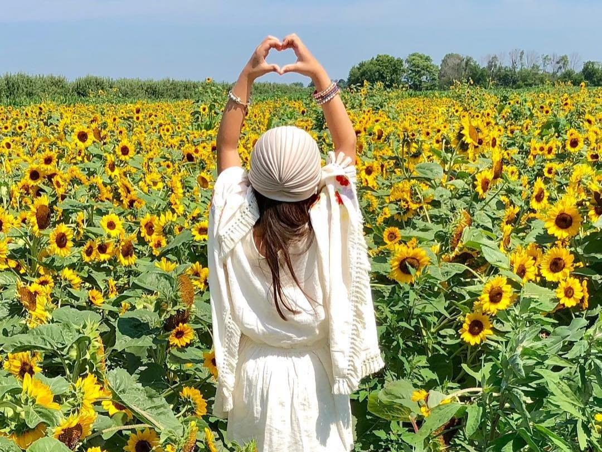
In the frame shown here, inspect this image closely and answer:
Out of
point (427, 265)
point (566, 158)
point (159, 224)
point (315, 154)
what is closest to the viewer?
point (315, 154)

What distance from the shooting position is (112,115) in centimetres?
680

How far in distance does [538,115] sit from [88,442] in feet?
16.7

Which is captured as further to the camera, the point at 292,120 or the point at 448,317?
the point at 292,120

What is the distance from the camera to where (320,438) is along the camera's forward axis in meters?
1.62

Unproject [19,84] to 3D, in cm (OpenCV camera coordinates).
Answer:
(-936, -469, 2103)

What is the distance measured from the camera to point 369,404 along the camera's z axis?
1.69m

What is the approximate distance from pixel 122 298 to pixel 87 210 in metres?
1.08

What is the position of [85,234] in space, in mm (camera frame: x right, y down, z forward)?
(-953, 36, 2795)

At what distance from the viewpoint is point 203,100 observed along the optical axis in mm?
8523

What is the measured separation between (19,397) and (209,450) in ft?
1.28

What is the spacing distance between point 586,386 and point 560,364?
8 cm

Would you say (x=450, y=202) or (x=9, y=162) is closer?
(x=450, y=202)

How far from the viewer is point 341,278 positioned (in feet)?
5.11

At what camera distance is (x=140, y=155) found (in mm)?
4461

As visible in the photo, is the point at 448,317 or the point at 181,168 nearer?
the point at 448,317

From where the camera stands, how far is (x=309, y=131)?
5.62 meters

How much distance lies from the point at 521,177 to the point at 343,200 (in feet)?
6.55

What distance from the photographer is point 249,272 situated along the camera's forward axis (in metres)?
1.56

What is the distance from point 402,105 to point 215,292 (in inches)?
370

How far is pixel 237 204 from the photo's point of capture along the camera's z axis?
155 cm

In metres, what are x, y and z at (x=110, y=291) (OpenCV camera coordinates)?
(-0.71, 0.24, 2.38)

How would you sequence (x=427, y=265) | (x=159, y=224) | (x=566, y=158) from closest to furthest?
(x=427, y=265) < (x=159, y=224) < (x=566, y=158)
